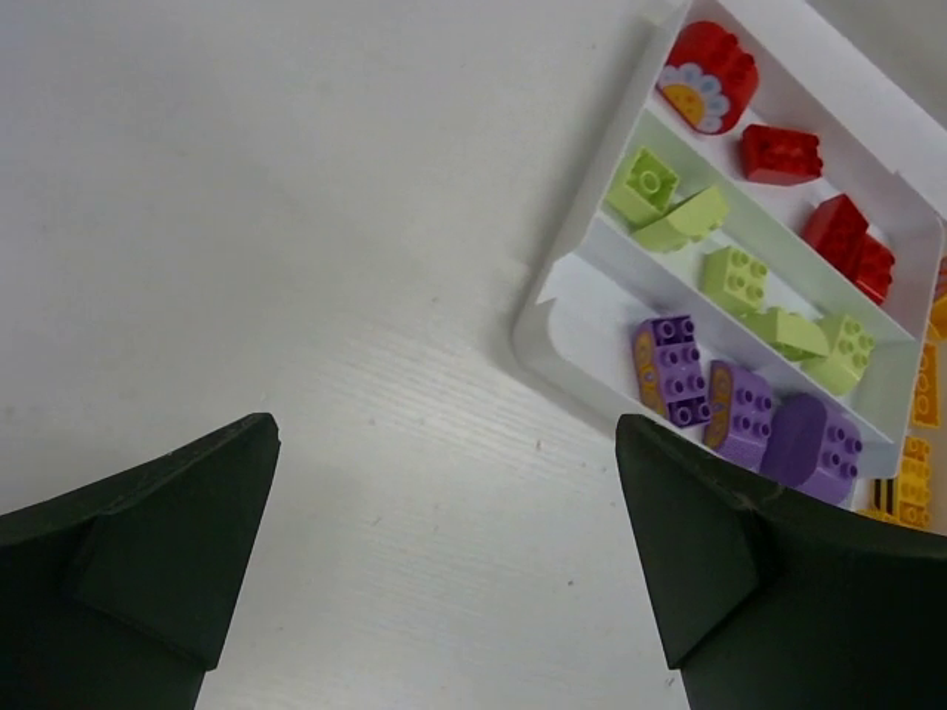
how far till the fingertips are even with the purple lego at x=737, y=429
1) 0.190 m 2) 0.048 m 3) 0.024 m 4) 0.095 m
4
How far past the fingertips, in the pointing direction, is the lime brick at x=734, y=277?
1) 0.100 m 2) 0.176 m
2
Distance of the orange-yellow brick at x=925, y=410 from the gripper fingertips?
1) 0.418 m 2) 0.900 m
1
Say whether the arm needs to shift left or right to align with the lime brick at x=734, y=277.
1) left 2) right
2
